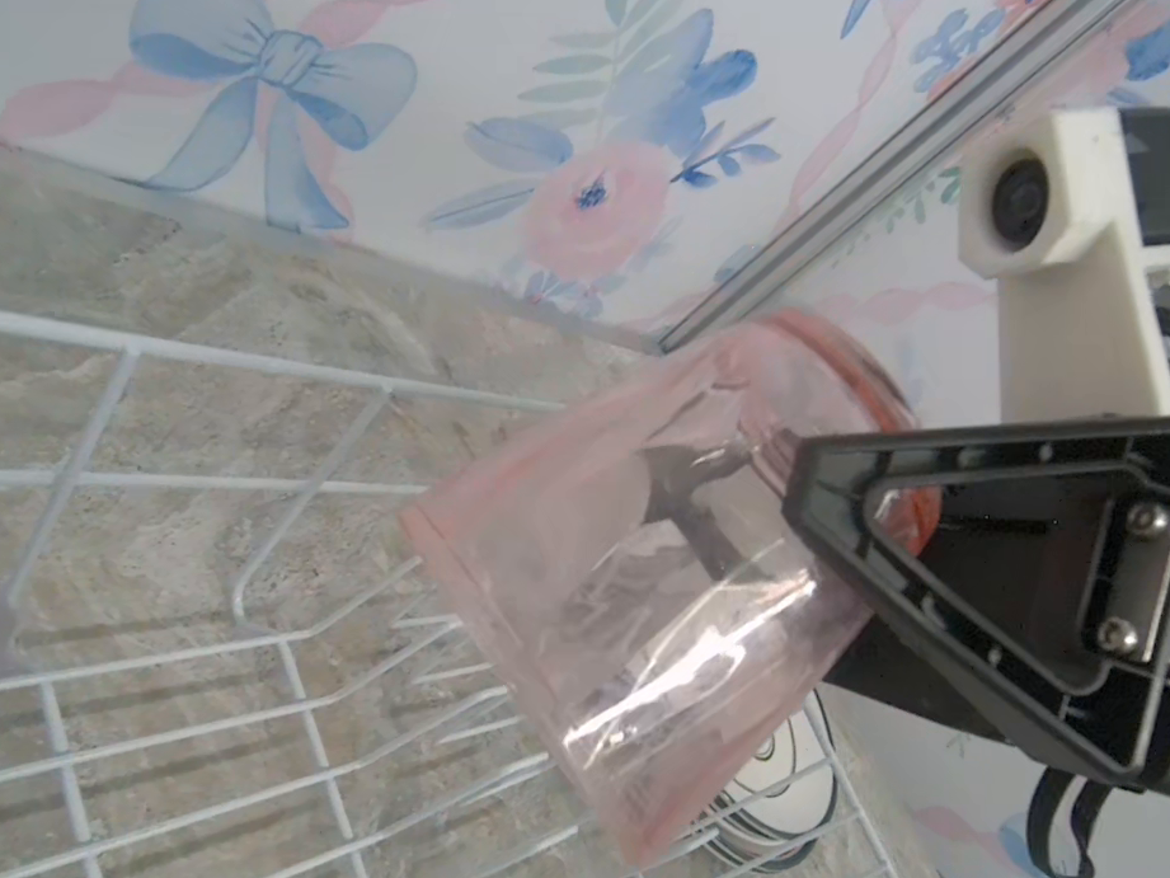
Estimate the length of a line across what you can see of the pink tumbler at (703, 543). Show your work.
Physical size: about 6.8 cm
Endpoints: (602, 392), (805, 694)
Size in the image = sqrt((805 - 602)^2 + (694 - 392)^2) = 364 px
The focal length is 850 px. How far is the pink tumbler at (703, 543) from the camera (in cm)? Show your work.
Distance from the camera = focal length * physical size / size in the image = 850 * 6.8 / 364 = 15.9 cm
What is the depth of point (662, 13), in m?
0.506
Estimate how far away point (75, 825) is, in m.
0.252
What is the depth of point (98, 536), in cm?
31.1
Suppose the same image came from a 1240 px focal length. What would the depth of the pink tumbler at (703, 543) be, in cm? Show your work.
Distance from the camera = focal length * physical size / size in the image = 1240 * 6.8 / 364 = 23.2 cm
